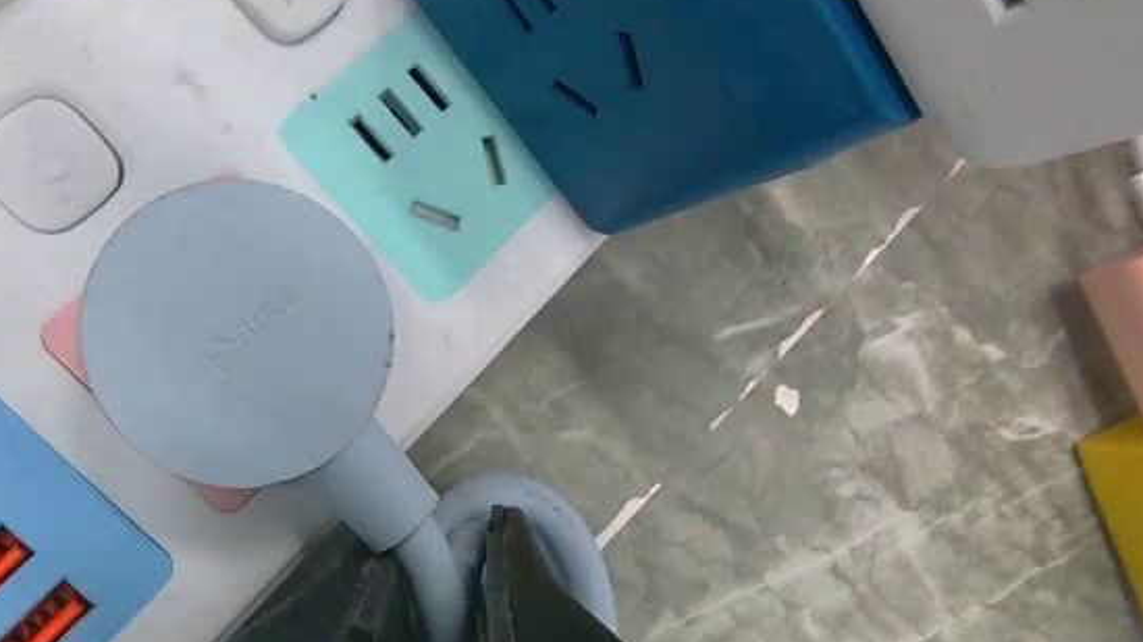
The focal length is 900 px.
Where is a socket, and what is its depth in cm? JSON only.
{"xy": [400, 136], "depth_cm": 13.2}
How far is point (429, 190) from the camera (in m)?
0.134
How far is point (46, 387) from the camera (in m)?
0.112
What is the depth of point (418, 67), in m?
0.133
